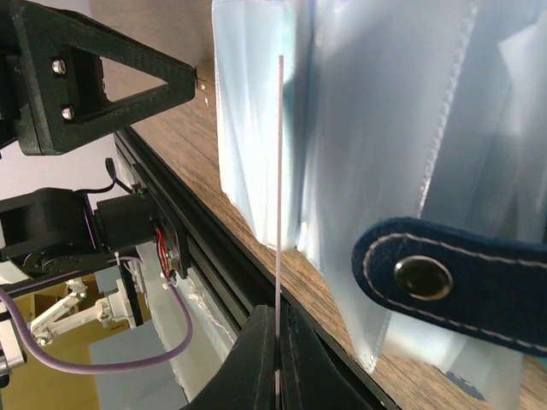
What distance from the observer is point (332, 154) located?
0.365 ft

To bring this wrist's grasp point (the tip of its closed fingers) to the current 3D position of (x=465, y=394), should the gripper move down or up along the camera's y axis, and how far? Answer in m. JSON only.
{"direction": "down", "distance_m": 0.023}

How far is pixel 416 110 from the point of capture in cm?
8.1

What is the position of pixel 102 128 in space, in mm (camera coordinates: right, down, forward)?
(-88, -40, 173)

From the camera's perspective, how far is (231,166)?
0.166 meters

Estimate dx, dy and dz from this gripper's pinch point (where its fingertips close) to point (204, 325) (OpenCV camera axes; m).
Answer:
(-0.073, 0.094, 0.259)

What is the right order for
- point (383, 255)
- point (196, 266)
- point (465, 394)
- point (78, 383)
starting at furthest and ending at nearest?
point (78, 383) → point (196, 266) → point (465, 394) → point (383, 255)

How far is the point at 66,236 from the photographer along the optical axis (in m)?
0.325

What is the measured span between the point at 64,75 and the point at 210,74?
7.4 centimetres

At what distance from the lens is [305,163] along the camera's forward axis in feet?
0.414

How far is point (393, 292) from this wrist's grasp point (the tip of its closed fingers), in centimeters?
4.2

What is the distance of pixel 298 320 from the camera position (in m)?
0.081

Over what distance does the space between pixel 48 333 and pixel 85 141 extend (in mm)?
1336

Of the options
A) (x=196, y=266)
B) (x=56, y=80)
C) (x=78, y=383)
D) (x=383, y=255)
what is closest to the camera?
(x=383, y=255)

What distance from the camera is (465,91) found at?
0.236ft

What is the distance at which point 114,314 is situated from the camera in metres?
1.291

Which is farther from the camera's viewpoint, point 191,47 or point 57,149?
point 191,47

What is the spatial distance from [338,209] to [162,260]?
1.030ft

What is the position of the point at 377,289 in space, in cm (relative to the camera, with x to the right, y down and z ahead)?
(2.1, 1.7, 6.5)

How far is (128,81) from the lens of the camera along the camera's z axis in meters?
0.391

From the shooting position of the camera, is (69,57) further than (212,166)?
No

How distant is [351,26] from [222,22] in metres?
0.065

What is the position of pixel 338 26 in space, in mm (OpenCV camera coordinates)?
(19, -52, 96)

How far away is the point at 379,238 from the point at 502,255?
19 mm

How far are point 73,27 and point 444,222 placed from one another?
17.1 cm

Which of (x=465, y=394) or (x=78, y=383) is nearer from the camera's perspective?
(x=465, y=394)

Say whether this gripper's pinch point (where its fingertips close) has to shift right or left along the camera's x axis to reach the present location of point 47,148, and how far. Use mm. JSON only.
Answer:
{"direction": "left", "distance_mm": 112}
